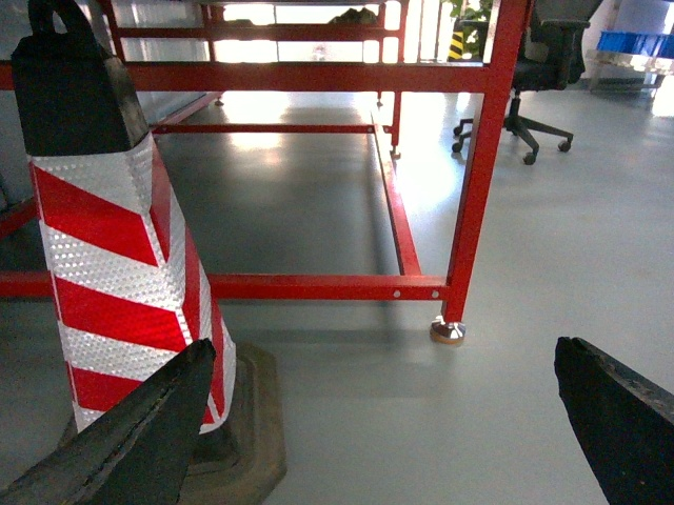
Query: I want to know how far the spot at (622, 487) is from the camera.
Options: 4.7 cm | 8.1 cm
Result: 8.1 cm
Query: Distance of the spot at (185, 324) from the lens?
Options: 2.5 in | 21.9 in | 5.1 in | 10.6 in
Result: 21.9 in
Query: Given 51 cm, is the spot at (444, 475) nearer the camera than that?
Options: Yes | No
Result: No
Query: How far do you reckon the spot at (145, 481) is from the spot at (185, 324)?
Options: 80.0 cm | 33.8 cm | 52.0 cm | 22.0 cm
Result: 52.0 cm
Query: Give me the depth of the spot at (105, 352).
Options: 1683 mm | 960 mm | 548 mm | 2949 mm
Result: 548 mm
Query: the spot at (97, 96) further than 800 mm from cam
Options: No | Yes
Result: No
